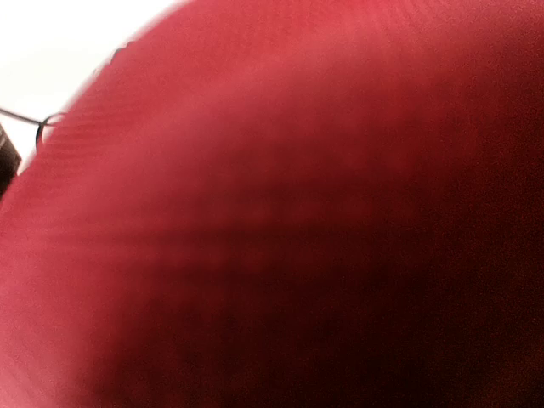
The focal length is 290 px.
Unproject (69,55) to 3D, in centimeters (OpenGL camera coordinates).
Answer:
(-27.7, 21.0, -31.1)

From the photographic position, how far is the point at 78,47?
31.3 centimetres

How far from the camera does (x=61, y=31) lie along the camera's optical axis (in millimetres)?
292

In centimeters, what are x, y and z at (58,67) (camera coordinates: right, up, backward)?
(-29.3, 19.3, -31.0)

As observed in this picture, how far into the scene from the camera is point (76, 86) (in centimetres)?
32.9

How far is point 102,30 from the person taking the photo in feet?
1.04

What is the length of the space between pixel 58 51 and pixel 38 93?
0.07 m

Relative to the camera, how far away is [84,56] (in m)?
0.32

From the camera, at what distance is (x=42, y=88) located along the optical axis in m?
0.31

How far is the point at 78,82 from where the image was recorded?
32.9 cm

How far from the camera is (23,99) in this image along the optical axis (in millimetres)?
298

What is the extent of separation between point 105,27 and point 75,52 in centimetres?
5.5

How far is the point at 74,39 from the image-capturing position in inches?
12.03

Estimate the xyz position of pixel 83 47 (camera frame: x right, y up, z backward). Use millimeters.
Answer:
(-256, 221, -316)
